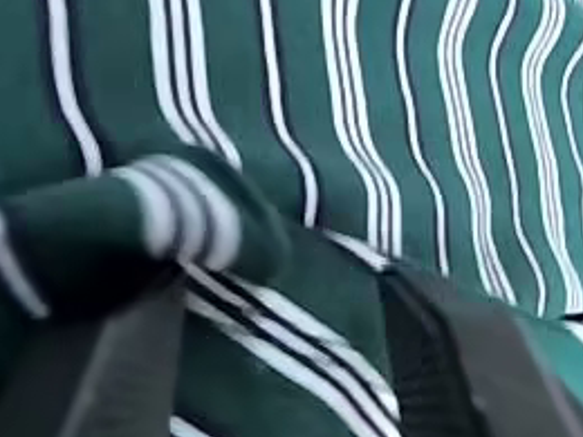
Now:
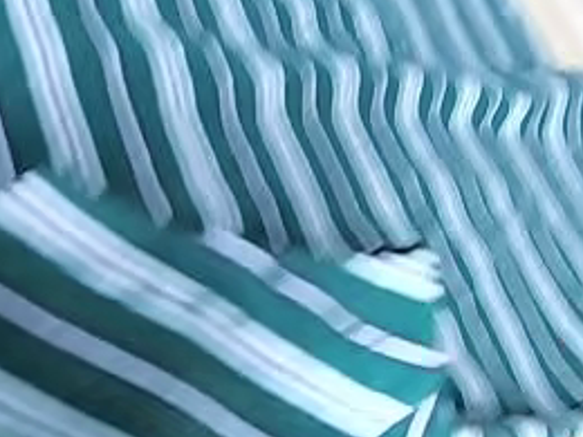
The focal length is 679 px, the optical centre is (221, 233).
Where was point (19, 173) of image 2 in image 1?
moved
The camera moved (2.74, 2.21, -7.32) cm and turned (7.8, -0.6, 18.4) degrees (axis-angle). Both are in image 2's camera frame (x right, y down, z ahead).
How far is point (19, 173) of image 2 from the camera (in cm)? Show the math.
In image 1: it moved, so can't triangulate
Depth by eye ≈ 18.1 cm
